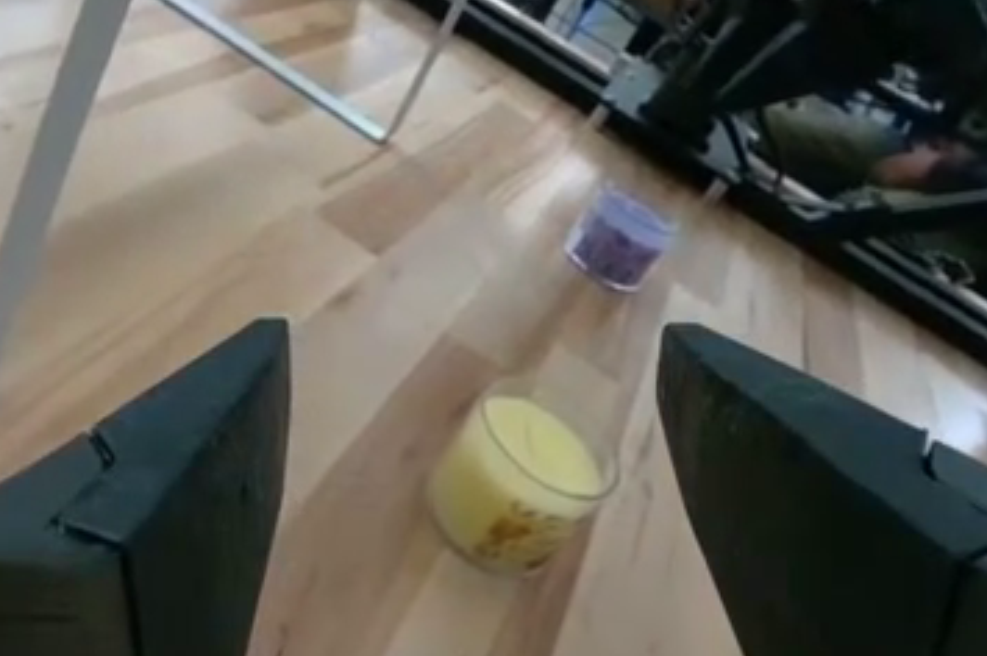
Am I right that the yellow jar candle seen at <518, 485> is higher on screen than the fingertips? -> No.
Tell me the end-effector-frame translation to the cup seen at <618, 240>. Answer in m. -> Using the gripper's own axes, the move from the fingertips to the cup seen at <618, 240> is 0.115 m to the right, 0.128 m down and 0.374 m forward.
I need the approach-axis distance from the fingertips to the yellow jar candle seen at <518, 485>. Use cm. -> Close to 14.2 cm.
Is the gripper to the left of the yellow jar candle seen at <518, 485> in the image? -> yes
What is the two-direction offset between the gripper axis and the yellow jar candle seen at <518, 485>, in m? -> Aligning the claw with the yellow jar candle seen at <518, 485> in the end effector's frame takes 0.029 m to the right and 0.120 m down.
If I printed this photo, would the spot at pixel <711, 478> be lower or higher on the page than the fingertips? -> In the photo, the spot at pixel <711, 478> appears lower than the fingertips.
